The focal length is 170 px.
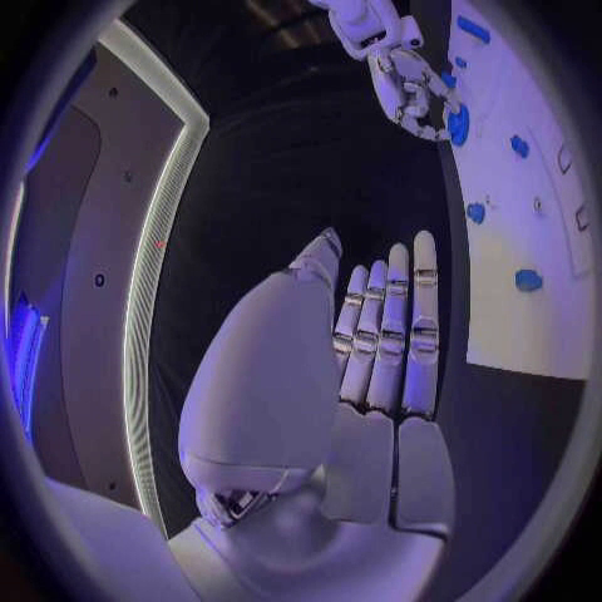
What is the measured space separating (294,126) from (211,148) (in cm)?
85.8

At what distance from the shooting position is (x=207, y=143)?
1.200 meters

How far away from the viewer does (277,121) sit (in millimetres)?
859

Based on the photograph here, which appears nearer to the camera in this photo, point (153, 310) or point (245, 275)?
point (245, 275)

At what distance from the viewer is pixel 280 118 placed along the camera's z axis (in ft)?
2.809

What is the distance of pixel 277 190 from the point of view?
718mm

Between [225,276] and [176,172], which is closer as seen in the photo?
[225,276]

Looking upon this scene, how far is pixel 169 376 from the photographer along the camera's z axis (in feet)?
2.554

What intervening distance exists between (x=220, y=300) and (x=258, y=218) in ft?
1.118

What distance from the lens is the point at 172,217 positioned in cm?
106.2

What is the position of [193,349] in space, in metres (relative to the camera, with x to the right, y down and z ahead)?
(-0.541, 0.189, 0.725)

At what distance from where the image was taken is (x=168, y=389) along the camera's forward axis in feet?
2.521

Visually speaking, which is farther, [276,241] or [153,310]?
[153,310]

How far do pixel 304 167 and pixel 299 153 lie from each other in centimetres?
10.2

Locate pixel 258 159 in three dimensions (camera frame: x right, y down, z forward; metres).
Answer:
(-0.255, -0.641, 0.825)

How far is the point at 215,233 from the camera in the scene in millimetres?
818

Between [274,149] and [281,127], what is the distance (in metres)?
0.177

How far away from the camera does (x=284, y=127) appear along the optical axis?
820 mm

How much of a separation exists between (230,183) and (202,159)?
67.3 cm

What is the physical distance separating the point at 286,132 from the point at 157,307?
125.5cm

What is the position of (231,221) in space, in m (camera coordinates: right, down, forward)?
(-0.368, -0.324, 0.788)
